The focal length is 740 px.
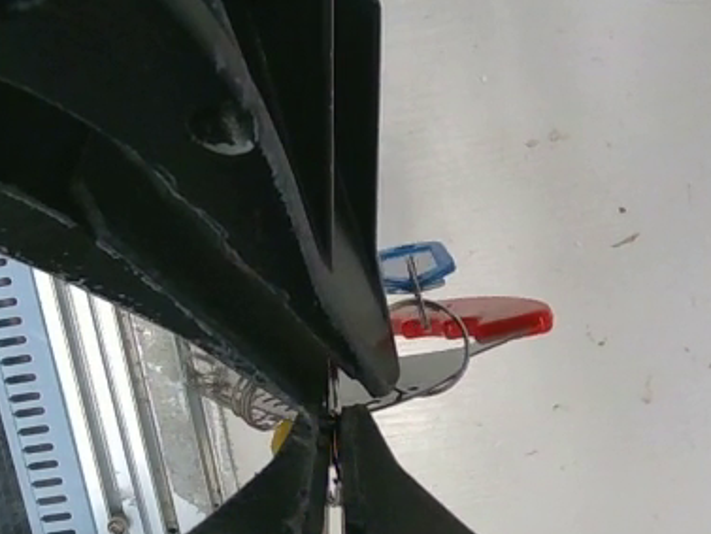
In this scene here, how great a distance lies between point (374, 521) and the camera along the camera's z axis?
0.083 metres

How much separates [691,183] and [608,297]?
0.073m

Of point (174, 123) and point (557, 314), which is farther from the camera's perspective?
point (557, 314)

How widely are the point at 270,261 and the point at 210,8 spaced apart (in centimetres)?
4.1

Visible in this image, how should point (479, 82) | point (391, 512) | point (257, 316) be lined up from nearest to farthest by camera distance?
point (391, 512) → point (257, 316) → point (479, 82)

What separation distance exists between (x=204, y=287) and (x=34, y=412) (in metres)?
0.342

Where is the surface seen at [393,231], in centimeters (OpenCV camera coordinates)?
(2.0, -1.9, 39.9)

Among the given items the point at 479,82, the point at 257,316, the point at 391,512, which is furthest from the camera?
the point at 479,82

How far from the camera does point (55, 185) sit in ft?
0.322

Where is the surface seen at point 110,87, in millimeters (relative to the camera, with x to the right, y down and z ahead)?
(-26, -19, 79)

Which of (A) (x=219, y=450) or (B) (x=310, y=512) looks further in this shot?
(A) (x=219, y=450)

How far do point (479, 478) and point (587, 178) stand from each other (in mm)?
176

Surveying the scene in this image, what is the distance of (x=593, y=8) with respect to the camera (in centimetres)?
38.7

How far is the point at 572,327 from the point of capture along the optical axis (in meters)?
0.403

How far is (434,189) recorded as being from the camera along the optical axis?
0.397 m

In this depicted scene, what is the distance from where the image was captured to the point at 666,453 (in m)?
0.410

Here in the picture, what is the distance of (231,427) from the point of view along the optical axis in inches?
16.25

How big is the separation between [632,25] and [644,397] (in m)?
0.198

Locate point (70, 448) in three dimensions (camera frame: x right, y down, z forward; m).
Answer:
(-0.166, 0.105, 0.415)

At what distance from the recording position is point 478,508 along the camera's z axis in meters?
0.414

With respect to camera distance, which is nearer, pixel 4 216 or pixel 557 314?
pixel 4 216

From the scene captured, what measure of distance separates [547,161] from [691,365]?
0.139m

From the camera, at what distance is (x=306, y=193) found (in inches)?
4.86
